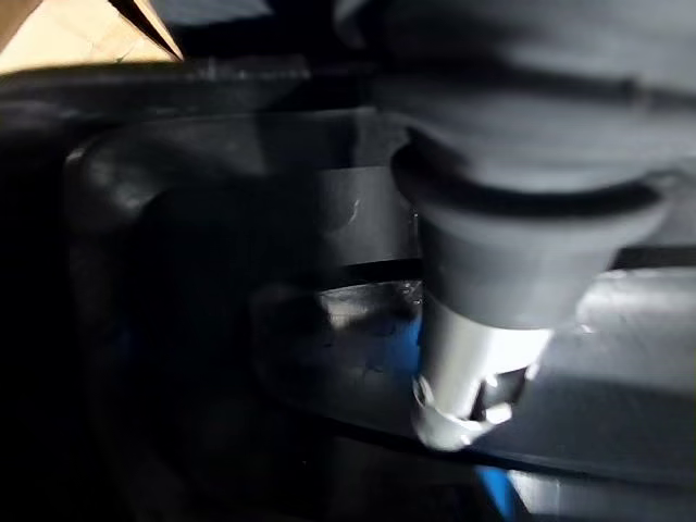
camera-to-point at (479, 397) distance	7.9cm
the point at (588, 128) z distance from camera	4.3cm
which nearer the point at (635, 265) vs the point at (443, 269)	The point at (443, 269)
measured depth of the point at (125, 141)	11.4cm
